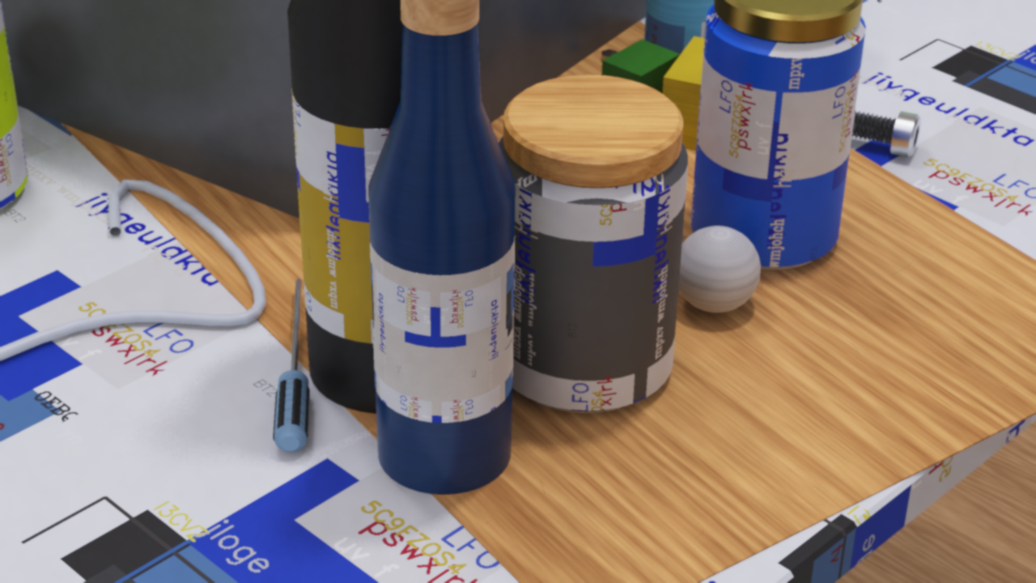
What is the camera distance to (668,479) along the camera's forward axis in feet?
2.702

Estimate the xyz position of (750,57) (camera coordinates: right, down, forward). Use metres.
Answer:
(0.111, -0.112, 0.894)

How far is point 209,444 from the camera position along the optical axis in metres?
0.841

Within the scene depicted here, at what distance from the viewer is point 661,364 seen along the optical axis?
0.862 meters

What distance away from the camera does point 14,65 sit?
1080 millimetres

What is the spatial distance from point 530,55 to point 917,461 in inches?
14.97

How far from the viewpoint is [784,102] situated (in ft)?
2.957

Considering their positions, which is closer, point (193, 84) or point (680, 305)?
point (680, 305)

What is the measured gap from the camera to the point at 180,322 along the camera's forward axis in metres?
0.914

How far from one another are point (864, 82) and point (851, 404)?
0.326 meters

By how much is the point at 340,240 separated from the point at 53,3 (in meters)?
0.318

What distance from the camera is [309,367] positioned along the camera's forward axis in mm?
879

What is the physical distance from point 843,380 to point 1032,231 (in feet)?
0.597

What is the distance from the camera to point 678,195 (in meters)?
0.815

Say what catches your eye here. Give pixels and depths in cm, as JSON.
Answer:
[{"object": "bottle", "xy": [442, 265], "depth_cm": 74.6}, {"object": "jar", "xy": [595, 240], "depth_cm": 80.1}]

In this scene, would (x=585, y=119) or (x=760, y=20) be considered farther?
(x=760, y=20)

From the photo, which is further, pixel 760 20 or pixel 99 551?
pixel 760 20

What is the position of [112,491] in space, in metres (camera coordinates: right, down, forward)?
(-0.177, 0.087, 0.814)
